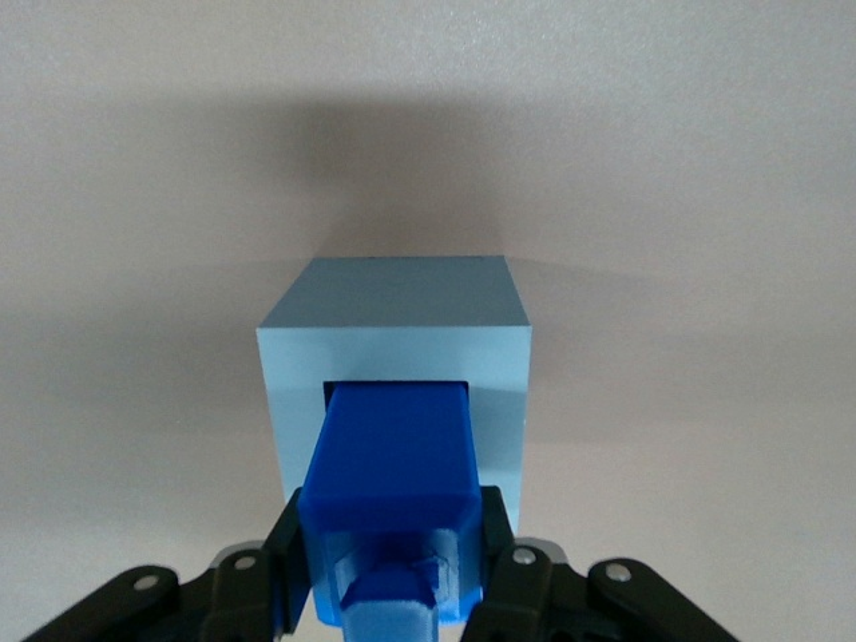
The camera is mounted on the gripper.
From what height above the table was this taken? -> 231 mm.
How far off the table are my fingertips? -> 110 mm.
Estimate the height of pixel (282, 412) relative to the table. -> 77 mm.
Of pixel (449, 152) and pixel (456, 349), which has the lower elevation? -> Pixel (449, 152).
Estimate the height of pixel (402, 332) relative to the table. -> 79 mm.
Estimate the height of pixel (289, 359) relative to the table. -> 78 mm.
